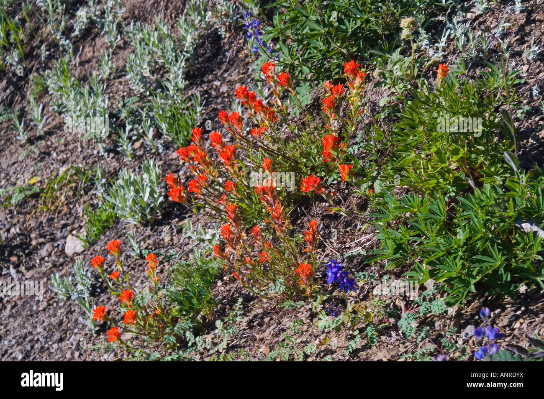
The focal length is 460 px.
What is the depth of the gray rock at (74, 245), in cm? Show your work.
Edge pixels: (71, 234), (71, 256)
Actual size ≈ 22.3 cm
Size in the image = 256 - 234 = 22 px
Depth = focal length · actual size / size in the image = 460 · 22.3 / 22 = 466.3 cm
